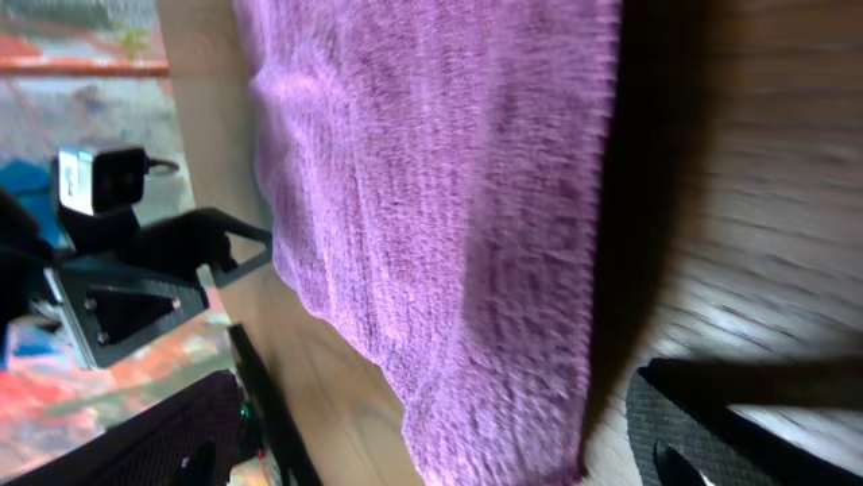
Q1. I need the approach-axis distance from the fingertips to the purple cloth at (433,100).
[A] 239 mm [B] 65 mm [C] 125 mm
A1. B

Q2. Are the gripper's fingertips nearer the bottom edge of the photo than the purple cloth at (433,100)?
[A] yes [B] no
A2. A

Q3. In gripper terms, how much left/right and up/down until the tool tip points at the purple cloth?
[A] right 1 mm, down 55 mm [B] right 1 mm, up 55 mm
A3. B

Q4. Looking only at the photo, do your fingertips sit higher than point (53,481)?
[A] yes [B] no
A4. A

